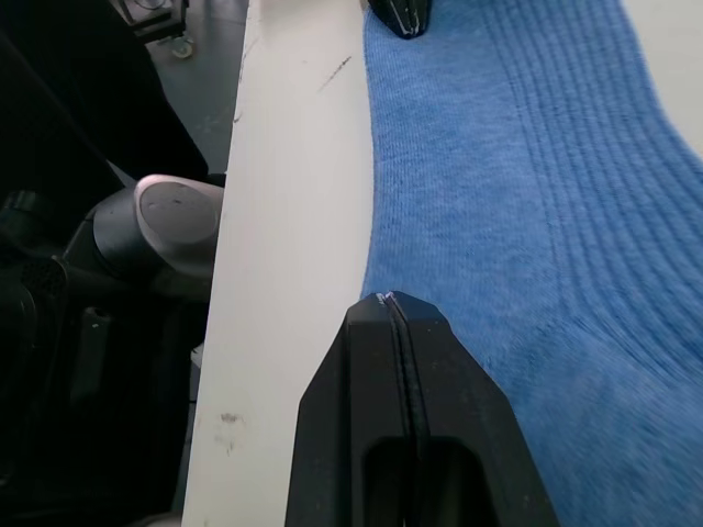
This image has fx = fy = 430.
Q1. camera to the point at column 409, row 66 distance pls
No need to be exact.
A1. The depth is 15 cm.

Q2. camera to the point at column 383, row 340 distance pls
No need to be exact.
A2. The depth is 7 cm.

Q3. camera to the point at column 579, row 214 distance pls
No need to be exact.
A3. The depth is 10 cm.

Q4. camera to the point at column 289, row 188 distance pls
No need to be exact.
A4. The depth is 14 cm.

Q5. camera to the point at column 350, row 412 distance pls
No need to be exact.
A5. The depth is 6 cm.

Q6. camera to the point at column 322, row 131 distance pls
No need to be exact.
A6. The depth is 15 cm.

